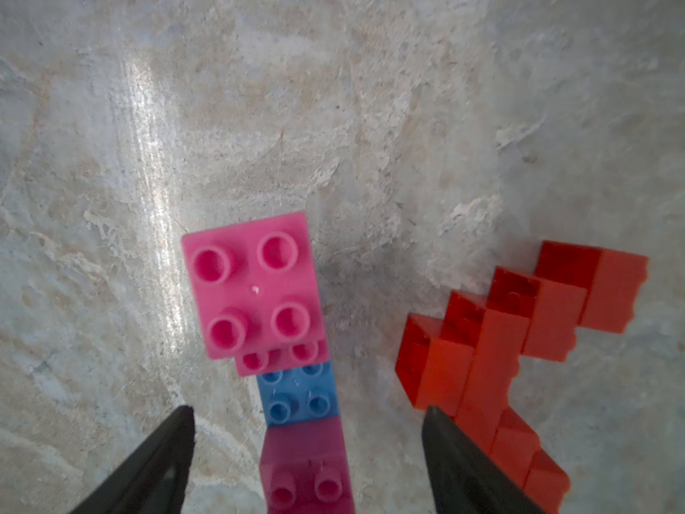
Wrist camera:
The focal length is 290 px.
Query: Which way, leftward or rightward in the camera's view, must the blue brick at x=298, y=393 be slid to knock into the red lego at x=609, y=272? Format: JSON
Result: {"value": "rightward"}
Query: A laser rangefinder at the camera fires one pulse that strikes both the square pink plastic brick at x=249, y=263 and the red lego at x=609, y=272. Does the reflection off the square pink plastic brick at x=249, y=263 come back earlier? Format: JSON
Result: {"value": "yes"}
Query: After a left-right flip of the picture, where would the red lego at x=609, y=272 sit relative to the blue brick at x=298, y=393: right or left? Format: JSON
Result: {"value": "left"}
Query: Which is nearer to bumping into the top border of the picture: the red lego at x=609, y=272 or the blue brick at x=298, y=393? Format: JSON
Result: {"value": "the red lego"}
